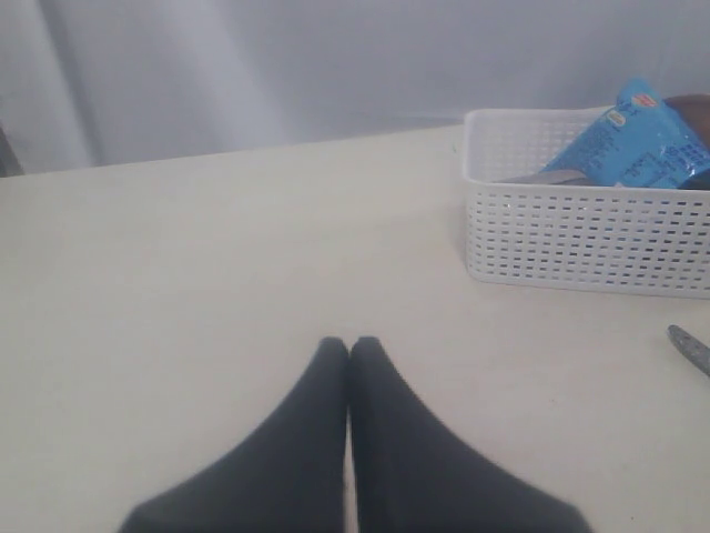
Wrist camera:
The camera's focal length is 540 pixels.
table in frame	Yes
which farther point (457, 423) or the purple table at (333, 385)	Not in this picture
